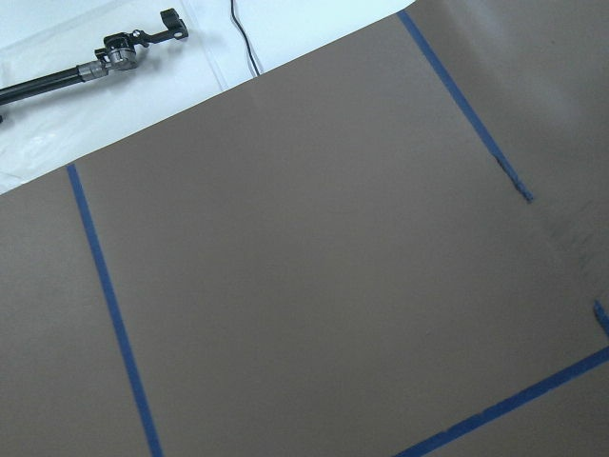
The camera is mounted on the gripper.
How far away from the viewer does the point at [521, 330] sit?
The point at [521, 330] lies at roughly 39.5 cm from the camera.

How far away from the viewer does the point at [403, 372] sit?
The point at [403, 372] lies at roughly 39.4 cm from the camera.

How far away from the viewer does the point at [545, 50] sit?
The point at [545, 50] lies at roughly 46.9 cm from the camera.

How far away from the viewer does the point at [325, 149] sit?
The point at [325, 149] lies at roughly 46.1 cm from the camera.

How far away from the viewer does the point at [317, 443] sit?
The point at [317, 443] lies at roughly 38.4 cm from the camera.

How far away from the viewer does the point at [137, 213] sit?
The point at [137, 213] lies at roughly 45.8 cm from the camera.

